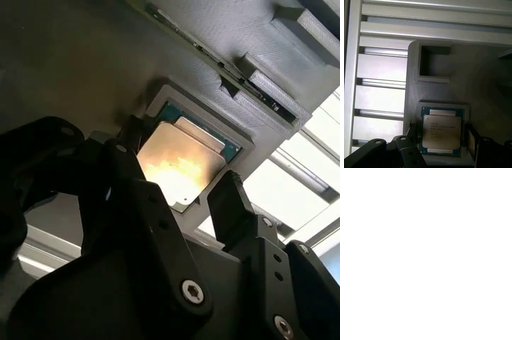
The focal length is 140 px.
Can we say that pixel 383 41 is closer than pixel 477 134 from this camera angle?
No

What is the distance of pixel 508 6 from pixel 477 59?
7.7 cm

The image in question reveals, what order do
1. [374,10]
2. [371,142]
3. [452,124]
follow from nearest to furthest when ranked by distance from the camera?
[371,142] → [452,124] → [374,10]

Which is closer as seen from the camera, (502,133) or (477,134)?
(477,134)

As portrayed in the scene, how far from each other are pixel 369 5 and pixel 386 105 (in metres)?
0.127

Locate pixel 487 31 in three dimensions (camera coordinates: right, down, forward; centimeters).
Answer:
(7.4, -6.5, 16.9)

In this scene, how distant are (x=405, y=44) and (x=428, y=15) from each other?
0.152 ft

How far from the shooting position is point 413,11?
172 millimetres

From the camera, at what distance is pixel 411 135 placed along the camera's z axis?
0.398 feet

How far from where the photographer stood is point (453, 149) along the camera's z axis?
0.507 ft

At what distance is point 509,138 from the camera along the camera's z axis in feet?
0.542

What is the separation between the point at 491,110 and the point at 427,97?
0.080 m

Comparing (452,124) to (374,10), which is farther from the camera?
(374,10)

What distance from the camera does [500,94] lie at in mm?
164

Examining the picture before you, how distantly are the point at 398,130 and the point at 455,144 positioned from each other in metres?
0.072

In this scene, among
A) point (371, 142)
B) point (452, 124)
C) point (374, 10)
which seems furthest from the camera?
point (374, 10)

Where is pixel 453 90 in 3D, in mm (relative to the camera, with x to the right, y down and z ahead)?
(30, 8, 165)

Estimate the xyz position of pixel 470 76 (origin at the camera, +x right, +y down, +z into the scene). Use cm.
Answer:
(5.1, -0.9, 16.5)

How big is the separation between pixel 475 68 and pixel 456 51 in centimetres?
3.1

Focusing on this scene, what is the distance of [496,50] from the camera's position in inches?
6.47

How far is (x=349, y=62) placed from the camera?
17.6 centimetres

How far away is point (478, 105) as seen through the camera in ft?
0.542

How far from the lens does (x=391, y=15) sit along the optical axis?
17.2 cm
